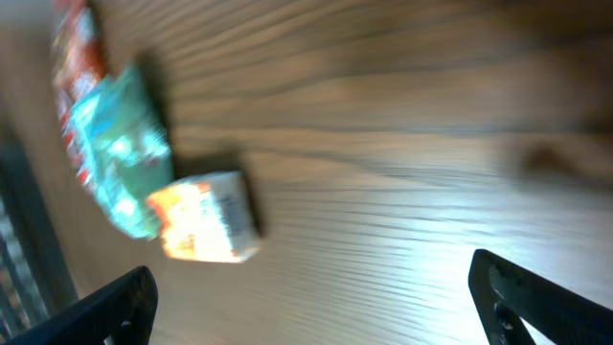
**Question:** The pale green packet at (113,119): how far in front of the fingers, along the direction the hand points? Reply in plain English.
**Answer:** Ignoring sideways offset, the pale green packet at (113,119) is ahead of the fingertips along the gripper's pointing direction by 4.4 inches.

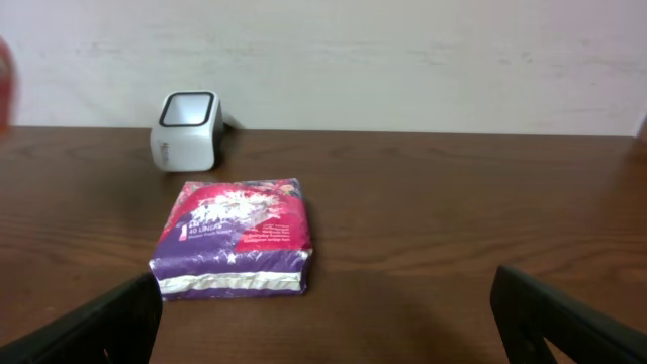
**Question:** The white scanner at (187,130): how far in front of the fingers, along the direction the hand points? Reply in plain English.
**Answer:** Ignoring sideways offset, the white scanner at (187,130) is ahead of the fingertips along the gripper's pointing direction by 14.6 inches.

